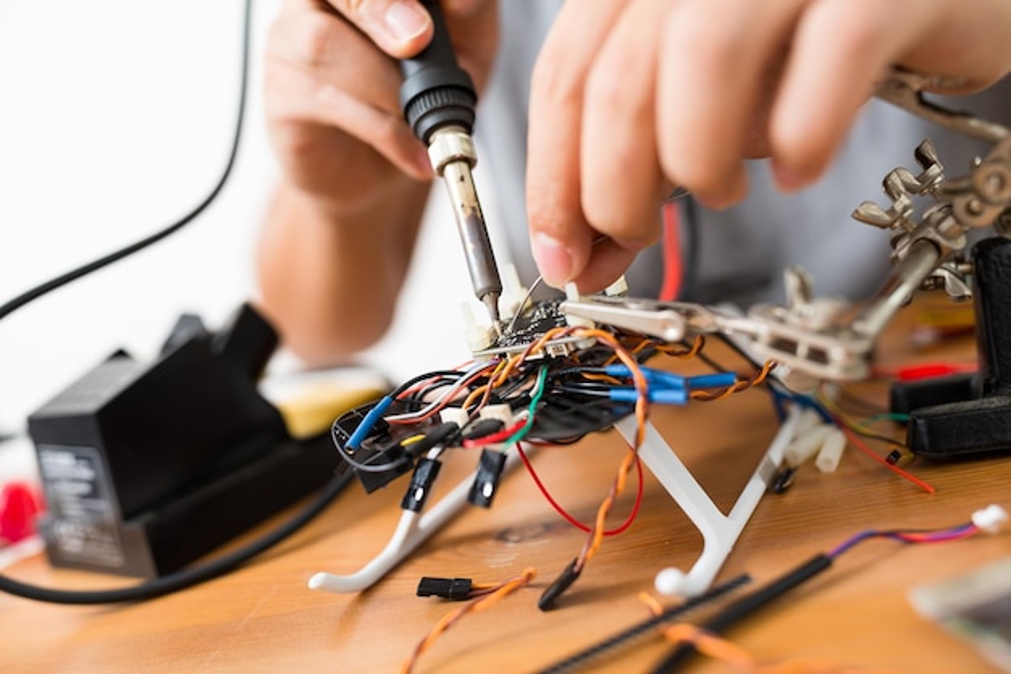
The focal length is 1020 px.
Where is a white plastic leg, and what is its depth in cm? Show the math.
Location: (402, 540)
Opposite edges: (312, 589), (517, 456)
Span in the image = sqrt((517 - 312)**2 + (589 - 456)**2) = 244 px
Actual span ~ 8.4 cm
Depth = focal length * actual span / span in the image = 1020 * 8.4 / 244 = 35.1 cm
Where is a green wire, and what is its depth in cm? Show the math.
Location: (532, 406)
Opposite edges: (509, 446), (546, 366)
Span in the image = sqrt((546 - 509)**2 + (446 - 366)**2) = 88 px
Actual span ~ 2.7 cm
Depth = focal length * actual span / span in the image = 1020 * 2.7 / 88 = 31.3 cm
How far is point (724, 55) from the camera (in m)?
0.263
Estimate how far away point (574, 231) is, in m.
0.314
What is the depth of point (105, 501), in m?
0.402
